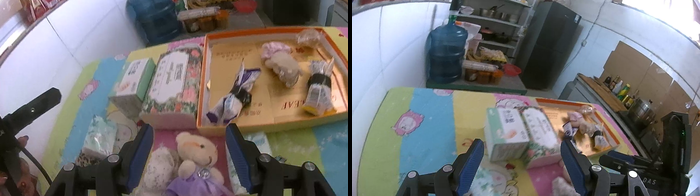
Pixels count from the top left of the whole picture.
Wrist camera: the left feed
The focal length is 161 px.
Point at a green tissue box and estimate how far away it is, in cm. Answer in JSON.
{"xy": [133, 83], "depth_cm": 25.7}
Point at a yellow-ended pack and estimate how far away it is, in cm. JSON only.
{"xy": [319, 88], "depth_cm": 18.9}
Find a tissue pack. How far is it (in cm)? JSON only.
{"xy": [101, 137], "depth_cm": 23.7}
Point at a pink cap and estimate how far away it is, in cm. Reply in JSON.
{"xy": [275, 49], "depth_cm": 25.8}
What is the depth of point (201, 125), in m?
0.222
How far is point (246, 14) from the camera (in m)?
1.018
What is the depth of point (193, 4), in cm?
127.3
